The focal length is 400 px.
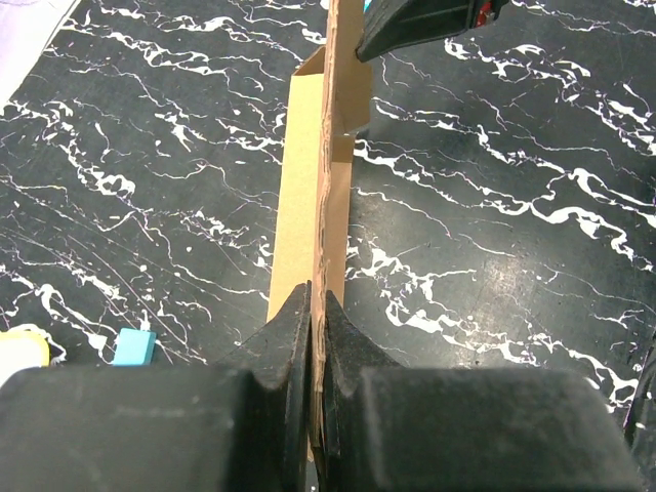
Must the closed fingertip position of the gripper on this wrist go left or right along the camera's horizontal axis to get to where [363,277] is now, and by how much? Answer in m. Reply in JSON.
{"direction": "right", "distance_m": 0.042}

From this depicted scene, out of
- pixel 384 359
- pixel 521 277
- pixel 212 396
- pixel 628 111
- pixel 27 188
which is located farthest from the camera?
pixel 27 188

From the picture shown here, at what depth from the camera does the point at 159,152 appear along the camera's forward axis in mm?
424

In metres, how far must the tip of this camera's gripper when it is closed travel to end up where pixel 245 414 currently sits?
0.11

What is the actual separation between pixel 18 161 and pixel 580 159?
586 millimetres

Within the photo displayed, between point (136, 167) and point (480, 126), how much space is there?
1.172 feet

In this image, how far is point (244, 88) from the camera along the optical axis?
1.427ft

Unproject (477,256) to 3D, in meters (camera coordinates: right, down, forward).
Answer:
(0.145, 0.008, 0.371)

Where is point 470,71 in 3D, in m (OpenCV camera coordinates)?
(0.158, -0.186, 0.418)

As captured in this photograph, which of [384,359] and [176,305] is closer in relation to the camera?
[384,359]

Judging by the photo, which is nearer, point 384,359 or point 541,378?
point 541,378

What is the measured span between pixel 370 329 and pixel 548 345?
15.5 centimetres

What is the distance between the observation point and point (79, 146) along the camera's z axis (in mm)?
434

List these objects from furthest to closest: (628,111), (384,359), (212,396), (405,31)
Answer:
(628,111) > (405,31) > (384,359) > (212,396)

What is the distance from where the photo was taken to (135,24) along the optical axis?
0.47 metres

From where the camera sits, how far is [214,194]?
0.41 metres

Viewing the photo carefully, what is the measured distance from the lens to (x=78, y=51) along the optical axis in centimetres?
46.6

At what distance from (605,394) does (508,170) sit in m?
0.21

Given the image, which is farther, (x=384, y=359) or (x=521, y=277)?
(x=521, y=277)

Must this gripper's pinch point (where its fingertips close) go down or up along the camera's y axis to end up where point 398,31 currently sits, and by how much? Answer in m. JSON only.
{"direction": "up", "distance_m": 0.172}

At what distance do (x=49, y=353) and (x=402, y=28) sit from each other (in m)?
0.40

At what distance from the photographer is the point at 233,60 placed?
44.5 cm

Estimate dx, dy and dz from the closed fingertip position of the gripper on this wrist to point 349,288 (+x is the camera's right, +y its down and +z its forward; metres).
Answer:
(0.028, 0.018, 0.223)

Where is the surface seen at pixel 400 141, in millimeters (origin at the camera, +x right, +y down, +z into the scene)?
(80, -108, 405)

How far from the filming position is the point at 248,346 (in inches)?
3.55

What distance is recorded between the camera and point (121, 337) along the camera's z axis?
365 millimetres

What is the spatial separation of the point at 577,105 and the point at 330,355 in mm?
438
